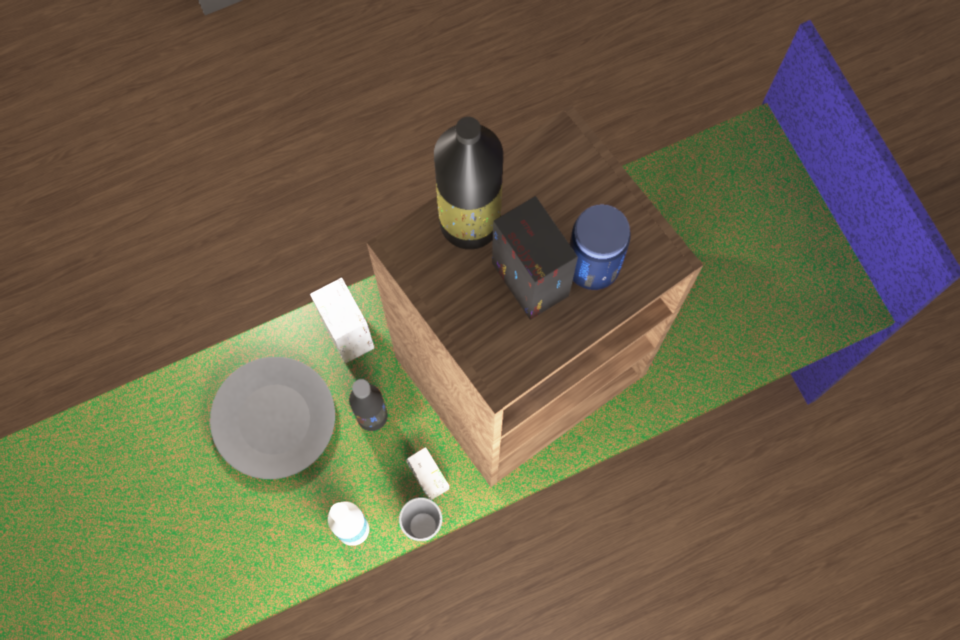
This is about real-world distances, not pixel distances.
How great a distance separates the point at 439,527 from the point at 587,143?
77.2 centimetres

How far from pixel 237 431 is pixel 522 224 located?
97.1cm

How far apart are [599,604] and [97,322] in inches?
56.23

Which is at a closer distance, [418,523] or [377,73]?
[418,523]

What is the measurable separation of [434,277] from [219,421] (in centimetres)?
76.7

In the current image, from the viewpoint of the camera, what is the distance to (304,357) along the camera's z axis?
2.418 meters

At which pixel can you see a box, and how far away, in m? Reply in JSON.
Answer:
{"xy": [343, 320], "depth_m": 2.257}

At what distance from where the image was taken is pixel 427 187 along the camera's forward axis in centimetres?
326.9

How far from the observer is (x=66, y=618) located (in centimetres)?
228.0

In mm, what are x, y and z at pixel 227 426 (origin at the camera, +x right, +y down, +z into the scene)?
(-477, 201, 2368)

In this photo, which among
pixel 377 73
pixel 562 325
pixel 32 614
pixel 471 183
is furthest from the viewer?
pixel 377 73

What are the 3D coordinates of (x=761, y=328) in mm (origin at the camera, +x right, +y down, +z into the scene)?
(546, 16, 2435)

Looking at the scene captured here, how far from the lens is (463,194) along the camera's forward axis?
5.223ft

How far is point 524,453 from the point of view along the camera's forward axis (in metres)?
2.352

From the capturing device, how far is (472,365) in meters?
1.742

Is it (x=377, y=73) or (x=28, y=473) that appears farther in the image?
(x=377, y=73)

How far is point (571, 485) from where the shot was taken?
10.005 feet

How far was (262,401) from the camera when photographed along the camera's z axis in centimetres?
239.0
